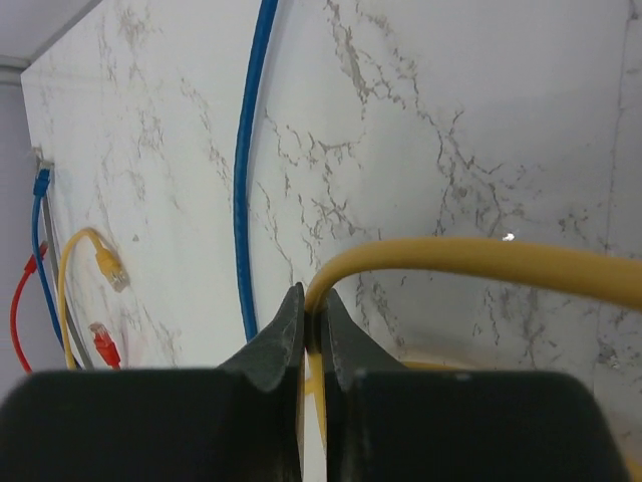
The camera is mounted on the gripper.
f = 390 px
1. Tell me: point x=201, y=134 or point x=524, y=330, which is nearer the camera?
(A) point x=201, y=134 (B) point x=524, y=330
(B) point x=524, y=330
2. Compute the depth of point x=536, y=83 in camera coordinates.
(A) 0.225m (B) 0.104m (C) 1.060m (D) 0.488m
(B) 0.104m
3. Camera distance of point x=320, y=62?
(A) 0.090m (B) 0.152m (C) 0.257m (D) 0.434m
(B) 0.152m
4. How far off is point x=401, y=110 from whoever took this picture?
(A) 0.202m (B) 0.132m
(B) 0.132m
